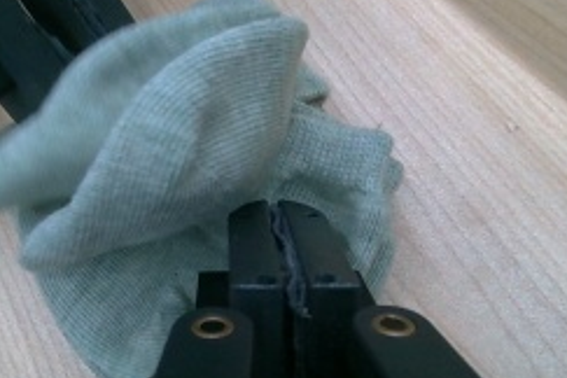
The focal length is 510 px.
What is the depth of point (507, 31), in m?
0.13
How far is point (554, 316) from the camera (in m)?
0.10
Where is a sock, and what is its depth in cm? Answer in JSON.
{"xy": [180, 127], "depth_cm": 7.6}
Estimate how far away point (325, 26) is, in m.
0.14
